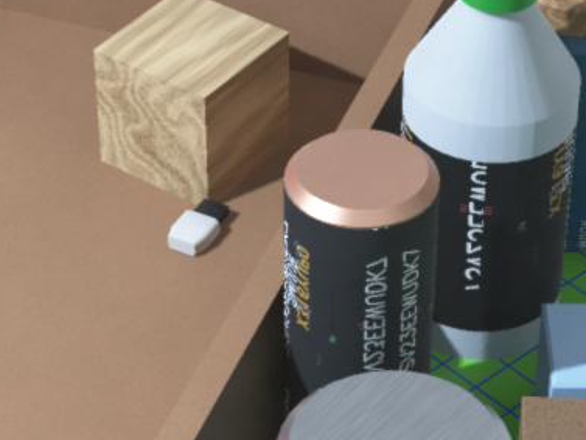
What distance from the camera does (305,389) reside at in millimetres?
800

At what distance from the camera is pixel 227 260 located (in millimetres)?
927

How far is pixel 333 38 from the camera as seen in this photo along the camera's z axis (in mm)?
1013

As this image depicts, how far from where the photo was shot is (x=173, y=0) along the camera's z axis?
97.1 centimetres

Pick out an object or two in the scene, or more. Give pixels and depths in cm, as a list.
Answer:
- can (358, 260): 75.2 cm
- USB stick (198, 227): 93.0 cm
- cube (193, 97): 91.9 cm

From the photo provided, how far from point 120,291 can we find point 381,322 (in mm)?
173

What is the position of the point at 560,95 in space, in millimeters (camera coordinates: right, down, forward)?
(98, -46, 819)

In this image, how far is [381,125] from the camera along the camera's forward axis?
0.893m

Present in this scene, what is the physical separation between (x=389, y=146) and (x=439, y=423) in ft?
0.375

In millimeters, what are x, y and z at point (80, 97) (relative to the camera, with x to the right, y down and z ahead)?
(-96, -55, 1016)

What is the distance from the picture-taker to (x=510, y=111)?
811mm

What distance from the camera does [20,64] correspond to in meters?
1.036

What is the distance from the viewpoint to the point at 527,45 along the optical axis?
2.658 feet
